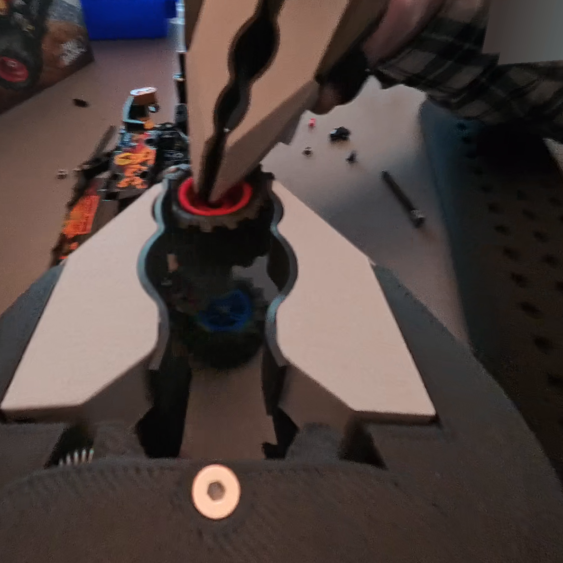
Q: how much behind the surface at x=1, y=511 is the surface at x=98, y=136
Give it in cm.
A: about 28.6 centimeters
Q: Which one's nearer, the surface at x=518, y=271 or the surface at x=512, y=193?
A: the surface at x=518, y=271
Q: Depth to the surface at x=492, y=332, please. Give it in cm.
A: about 25.1 centimeters
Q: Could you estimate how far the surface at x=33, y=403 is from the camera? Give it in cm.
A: about 6.1 centimeters
